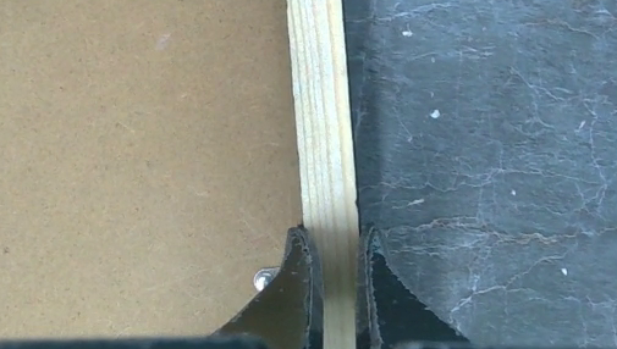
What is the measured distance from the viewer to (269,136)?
0.523ft

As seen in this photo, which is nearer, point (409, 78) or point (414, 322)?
point (414, 322)

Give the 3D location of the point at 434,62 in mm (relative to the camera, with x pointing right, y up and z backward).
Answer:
(38, 34, -158)

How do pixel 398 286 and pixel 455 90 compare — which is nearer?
pixel 398 286

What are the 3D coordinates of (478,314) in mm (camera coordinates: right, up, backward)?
(53, -44, -160)

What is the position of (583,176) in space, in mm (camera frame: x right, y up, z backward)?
(84, -1, -155)

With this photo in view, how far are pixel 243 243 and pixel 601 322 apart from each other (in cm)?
11.3

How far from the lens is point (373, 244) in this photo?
0.128 meters

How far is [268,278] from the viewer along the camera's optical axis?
160 millimetres

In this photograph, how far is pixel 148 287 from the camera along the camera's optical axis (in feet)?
0.543

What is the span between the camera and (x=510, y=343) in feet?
0.521

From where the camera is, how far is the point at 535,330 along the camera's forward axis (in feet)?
0.518

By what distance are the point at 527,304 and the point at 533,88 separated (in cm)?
6.6

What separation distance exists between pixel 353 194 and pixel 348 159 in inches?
0.41

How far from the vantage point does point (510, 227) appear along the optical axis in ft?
0.517

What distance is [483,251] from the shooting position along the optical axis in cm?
15.9

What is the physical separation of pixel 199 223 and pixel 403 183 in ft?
0.207

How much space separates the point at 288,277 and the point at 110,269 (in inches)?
3.31

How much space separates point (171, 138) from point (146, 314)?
55 millimetres

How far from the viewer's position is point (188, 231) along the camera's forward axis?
0.163 m

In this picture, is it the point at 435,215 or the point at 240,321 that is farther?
the point at 435,215
